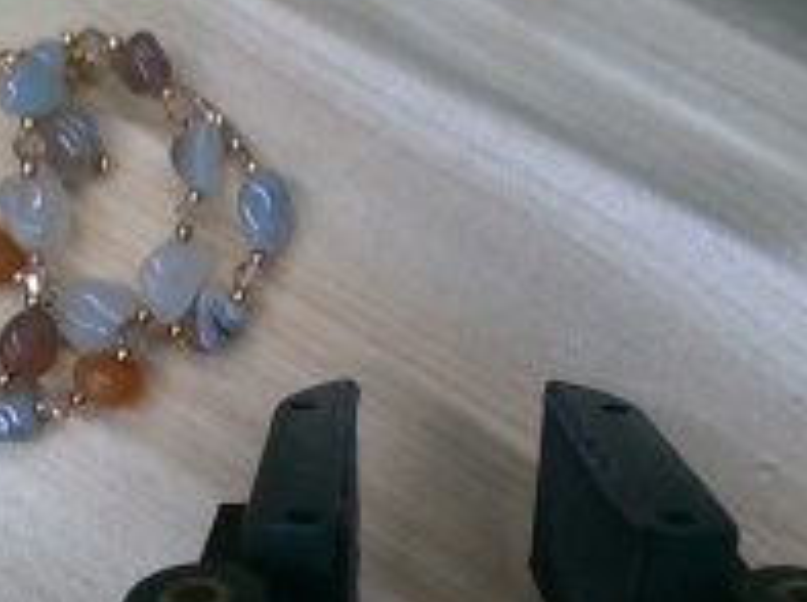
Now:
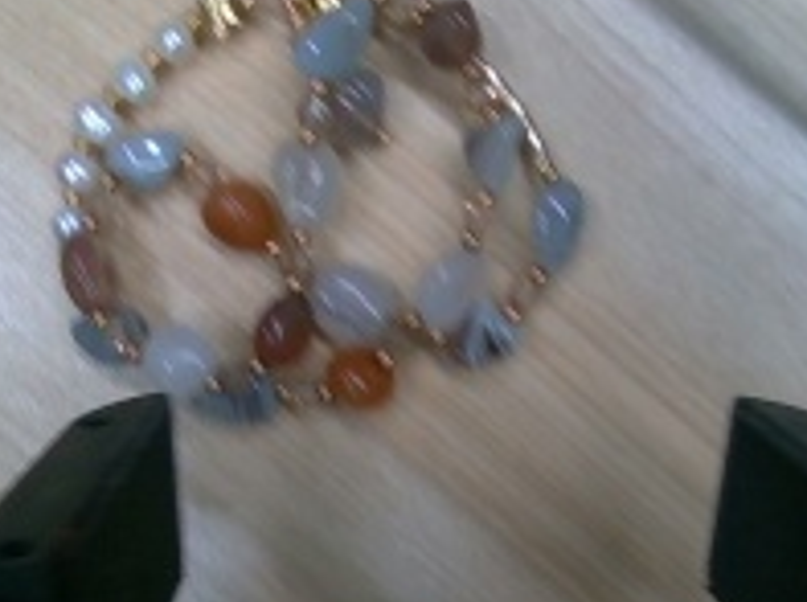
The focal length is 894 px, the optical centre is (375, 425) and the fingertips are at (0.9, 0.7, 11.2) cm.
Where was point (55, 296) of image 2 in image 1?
out of view
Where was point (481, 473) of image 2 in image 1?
[242, 456]
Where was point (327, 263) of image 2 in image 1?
[69, 281]
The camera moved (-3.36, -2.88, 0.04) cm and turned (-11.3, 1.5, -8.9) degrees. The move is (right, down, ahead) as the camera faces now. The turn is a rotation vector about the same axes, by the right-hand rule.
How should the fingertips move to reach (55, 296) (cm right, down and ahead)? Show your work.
Match in image 1: out of view, so can't triangulate
Estimated depth ~ 11.8 cm
Right of the camera = (x - centre x) * depth / focal length = (55 - 375) * 11.8 / 894 = -4.2 cm
Down from the camera = (y - centre y) * depth / focal length = (296 - 425) * 11.8 / 894 = -1.7 cm
From the fingertips = (right, down, depth) - fingertips = (-4.2, -1.7, 11.8) - (0.9, 0.7, 11.2) = (-5.1, -2.4, 0.6) cm
If I closed now, would that point be between the fingertips? no
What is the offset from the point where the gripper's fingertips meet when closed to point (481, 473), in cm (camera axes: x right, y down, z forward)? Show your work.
Match in image 1: (242, 456)
Lens distortion: small
Corrected for the turn = (242, 456) rotated by (11.3, -1.5, 8.9) degrees = (226, 255)
Disparity in x = 226 - 481 = -255 px
Pixels from centre = 226 - 375 = -149 px
Depth = (focal length * move right - pixels from centre * move ahead) / disparity = (894 * (-3.36) - (-149) * 0.04) / (-255) = (-3003.84 - (-5.96)) / (-255) = -2997.88 / (-255) = 11.8 cm
Right of the camera = (x - centre x) * depth / focal length = (481 - 375) * 11.8 / 894 = 1.4 cm
Down from the camera = (y - centre y) * depth / focal length = (473 - 425) * 11.8 / 894 = 0.6 cm
From the fingertips = (right, down, depth) - fingertips = (1.4, 0.6, 11.8) - (0.9, 0.7, 11.2) = (0.5, -0.1, 0.6) cm
If I closed now, would that point be between the fingertips? yes
